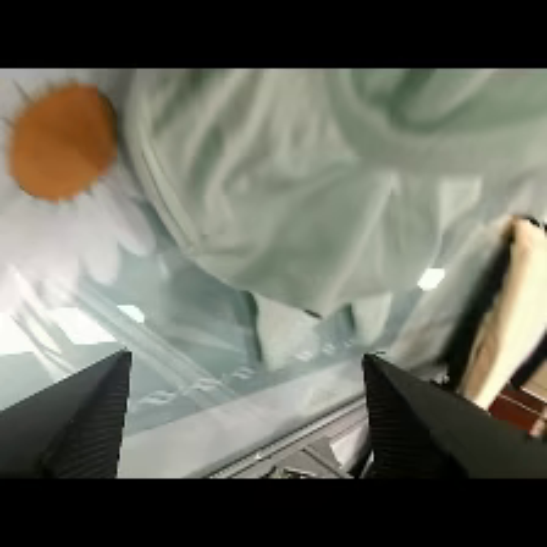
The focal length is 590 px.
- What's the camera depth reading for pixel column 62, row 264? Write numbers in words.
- Two hundred one millimetres
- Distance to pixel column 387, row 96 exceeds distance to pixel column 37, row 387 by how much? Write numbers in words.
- One hundred fourteen millimetres
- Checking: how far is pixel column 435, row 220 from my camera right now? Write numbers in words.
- Four hundred eighty-six millimetres
